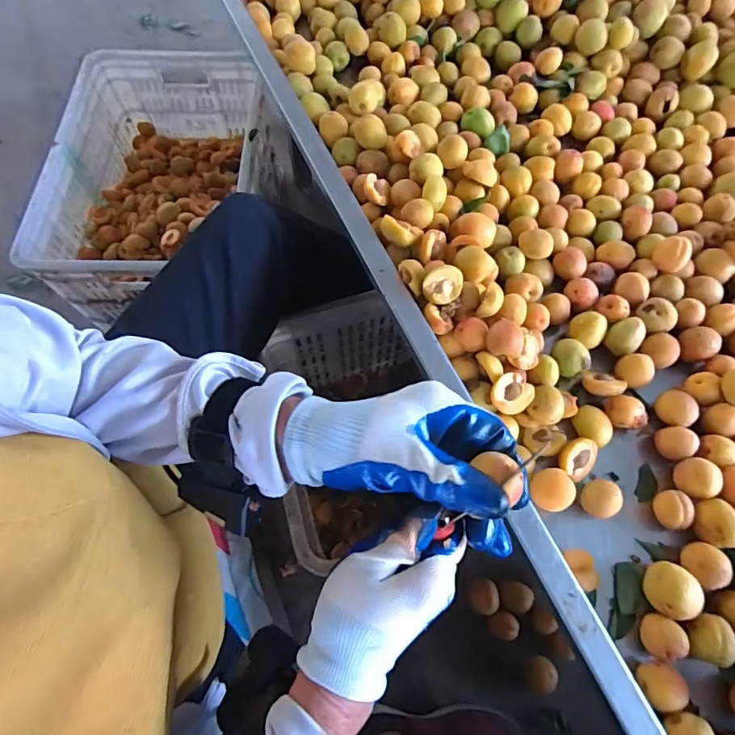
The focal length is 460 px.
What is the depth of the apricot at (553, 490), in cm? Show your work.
Opposite edges: (530, 490), (576, 490)
True size ≈ 4.5 cm
Size in pixels = 576 − 530 = 46 px
Distance from the camera = focal length × true size ÷ size in pixels = 460 × 4.5 ÷ 46 = 45.0 cm
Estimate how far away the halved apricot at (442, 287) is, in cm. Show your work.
Opposite edges: (443, 263), (443, 305)
True size ≈ 4.4 cm
Size in pixels = 305 − 263 = 42 px
Distance from the camera = focal length × true size ÷ size in pixels = 460 × 4.4 ÷ 42 = 48.2 cm
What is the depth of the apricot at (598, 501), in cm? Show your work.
Opposite edges: (578, 500), (623, 499)
True size ≈ 4.3 cm
Size in pixels = √((623 − 578)² + (500 − 499)²) = 45 px
Distance from the camera = focal length × true size ÷ size in pixels = 460 × 4.3 ÷ 45 = 44.0 cm
